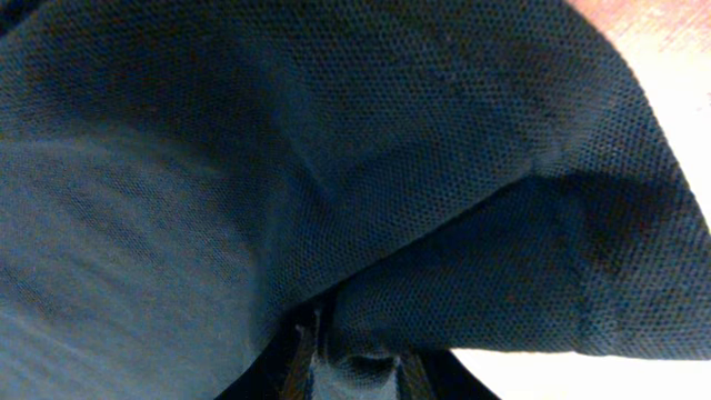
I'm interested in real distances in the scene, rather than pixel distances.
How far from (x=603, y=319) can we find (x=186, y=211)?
0.315ft

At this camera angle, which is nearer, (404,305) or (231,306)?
(404,305)

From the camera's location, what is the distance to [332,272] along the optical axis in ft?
0.262

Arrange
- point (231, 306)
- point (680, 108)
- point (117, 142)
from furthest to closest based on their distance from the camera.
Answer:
point (231, 306) > point (117, 142) > point (680, 108)

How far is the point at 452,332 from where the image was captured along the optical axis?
0.229 feet

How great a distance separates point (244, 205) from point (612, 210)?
77mm

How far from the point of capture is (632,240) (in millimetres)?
63

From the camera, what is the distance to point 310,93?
0.211 feet

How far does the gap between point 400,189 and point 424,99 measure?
0.058ft

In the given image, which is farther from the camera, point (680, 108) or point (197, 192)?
point (197, 192)

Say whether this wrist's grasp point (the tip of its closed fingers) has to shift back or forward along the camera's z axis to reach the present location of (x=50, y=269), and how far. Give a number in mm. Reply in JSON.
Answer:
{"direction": "forward", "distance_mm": 24}

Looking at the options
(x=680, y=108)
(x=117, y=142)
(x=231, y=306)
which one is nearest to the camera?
(x=680, y=108)

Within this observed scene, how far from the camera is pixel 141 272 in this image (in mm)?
112

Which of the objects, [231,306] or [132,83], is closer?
[132,83]

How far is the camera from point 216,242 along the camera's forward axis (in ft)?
0.322

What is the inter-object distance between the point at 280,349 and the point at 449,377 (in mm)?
32

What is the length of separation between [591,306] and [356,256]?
4.4 cm

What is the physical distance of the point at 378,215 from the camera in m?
0.073

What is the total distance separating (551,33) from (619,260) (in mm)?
41

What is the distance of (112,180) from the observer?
0.308 ft

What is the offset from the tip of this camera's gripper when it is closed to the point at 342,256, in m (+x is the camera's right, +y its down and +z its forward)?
(-0.002, -0.022, -0.017)

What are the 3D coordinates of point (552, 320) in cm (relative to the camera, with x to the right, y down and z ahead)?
(3.7, 2.2, 6.6)

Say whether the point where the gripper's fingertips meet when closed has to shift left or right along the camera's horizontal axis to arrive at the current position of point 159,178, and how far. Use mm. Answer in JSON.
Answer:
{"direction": "left", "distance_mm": 48}

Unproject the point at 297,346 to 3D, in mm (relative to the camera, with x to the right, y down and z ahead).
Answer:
(-11, 30, 74)

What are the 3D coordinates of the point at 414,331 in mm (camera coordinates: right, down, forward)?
(12, 26, 71)

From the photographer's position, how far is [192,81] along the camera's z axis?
7.0 cm

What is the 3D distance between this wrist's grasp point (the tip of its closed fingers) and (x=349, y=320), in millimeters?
18
